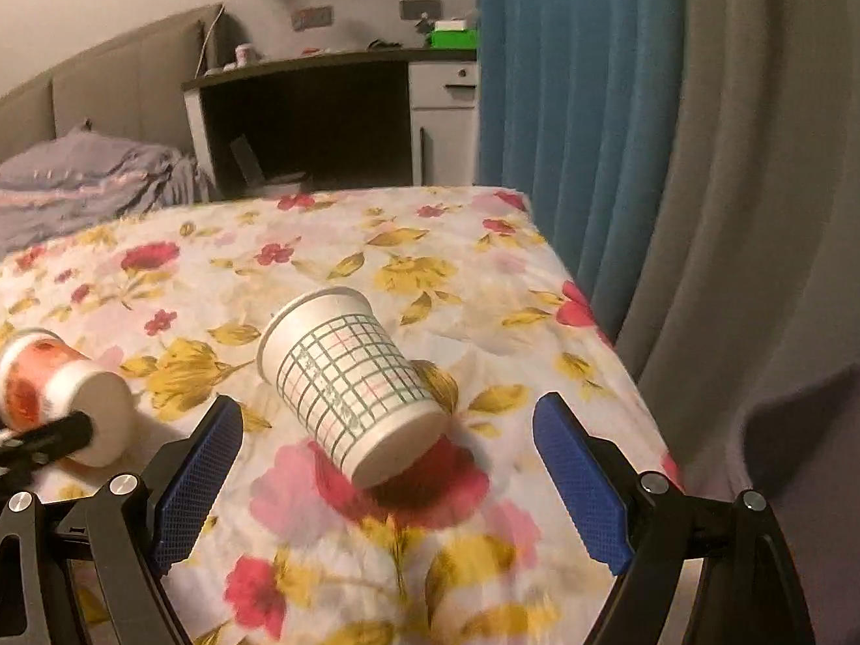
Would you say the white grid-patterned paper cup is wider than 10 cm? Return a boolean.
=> False
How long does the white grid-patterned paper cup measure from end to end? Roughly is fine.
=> Approximately 9 cm.
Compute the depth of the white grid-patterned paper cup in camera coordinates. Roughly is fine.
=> Roughly 17 cm.
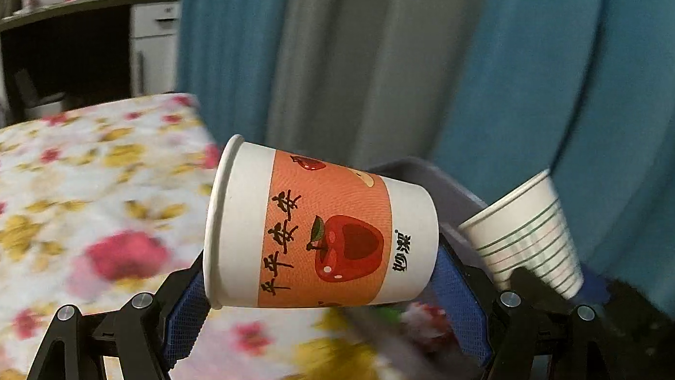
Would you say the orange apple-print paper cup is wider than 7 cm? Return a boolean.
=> False
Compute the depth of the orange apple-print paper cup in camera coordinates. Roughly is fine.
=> Roughly 9 cm.
